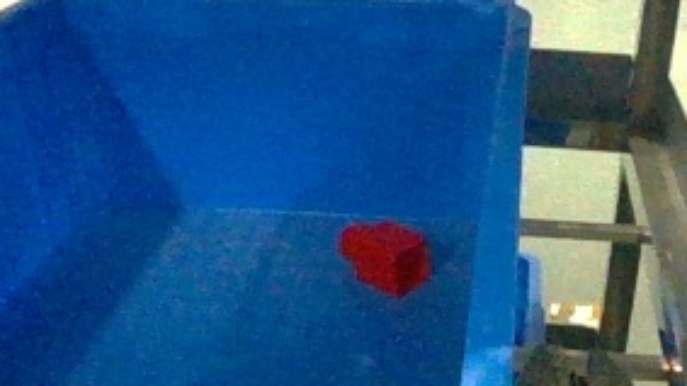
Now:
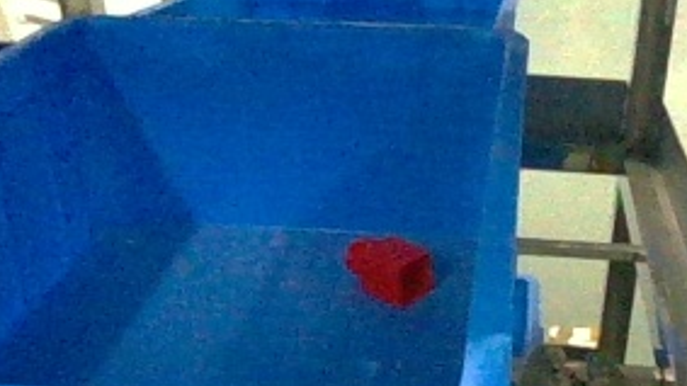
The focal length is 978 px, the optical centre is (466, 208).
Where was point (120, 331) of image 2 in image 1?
[102, 322]
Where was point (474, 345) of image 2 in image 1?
[473, 354]
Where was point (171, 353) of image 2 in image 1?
[155, 345]
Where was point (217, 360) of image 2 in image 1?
[204, 353]
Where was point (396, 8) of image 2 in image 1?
out of view
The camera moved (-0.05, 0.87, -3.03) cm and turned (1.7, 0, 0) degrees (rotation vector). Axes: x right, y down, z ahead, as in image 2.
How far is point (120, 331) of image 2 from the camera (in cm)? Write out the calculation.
In image 1: (102, 322)
Lens distortion: small
With the camera's turn undone = (102, 322) rotated by (-1.7, 0, 0) degrees = (101, 352)
Disparity in y = 352 - 331 = 21 px
Pixels from centre = 352 - 208 = 144 px
Depth = (focal length * move down - pixels from centre * move ahead) / disparity = (978 * 0.87 - 144 * (-3.03)) / 21 = (850.86 - (-436.32)) / 21 = 1287.18 / 21 = 61.3 cm
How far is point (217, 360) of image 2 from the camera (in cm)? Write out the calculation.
In image 1: (204, 353)
Lens distortion: small
With the camera's turn undone = (204, 353) rotated by (-1.7, 0, 0) degrees = (203, 383)
Disparity in y = 383 - 360 = 23 px
Pixels from centre = 383 - 208 = 175 px
Depth = (focal length * move down - pixels from centre * move ahead) / disparity = (978 * 0.87 - 175 * (-3.03)) / 23 = (850.86 - (-530.25)) / 23 = 1381.11 / 23 = 60.0 cm
